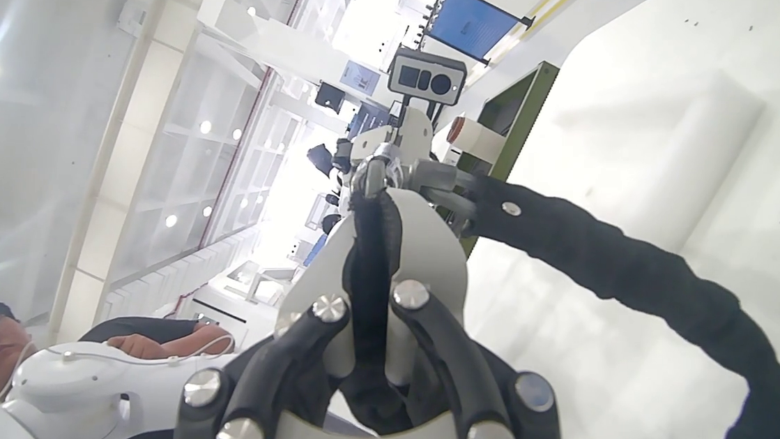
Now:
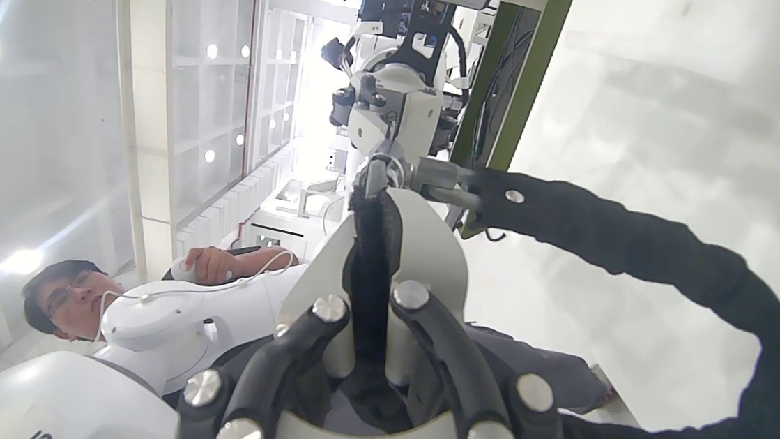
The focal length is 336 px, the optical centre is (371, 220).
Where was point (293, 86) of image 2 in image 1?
[273, 173]
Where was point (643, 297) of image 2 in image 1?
hidden
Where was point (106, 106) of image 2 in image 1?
[82, 150]
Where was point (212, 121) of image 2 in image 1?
[185, 189]
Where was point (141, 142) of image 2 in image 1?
[105, 191]
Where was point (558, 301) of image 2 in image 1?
hidden
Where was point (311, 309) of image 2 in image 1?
on the gripper
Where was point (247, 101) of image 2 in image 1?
[225, 177]
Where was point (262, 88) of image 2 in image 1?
[243, 169]
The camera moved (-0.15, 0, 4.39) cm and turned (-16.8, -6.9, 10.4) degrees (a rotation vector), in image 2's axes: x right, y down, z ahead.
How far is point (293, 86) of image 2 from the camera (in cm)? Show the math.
Match in image 1: (273, 173)
Lens distortion: small
Without the rotation = (273, 173) rotated by (16.8, 6.9, -10.4) degrees = (293, 85)
Disparity in y = 85 − 86 = -1 px, too small to triangulate
Depth by eye ≈ 618.7 cm
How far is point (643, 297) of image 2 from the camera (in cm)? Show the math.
Match in image 1: hidden, so can't triangulate
Depth by eye ≈ 27.1 cm
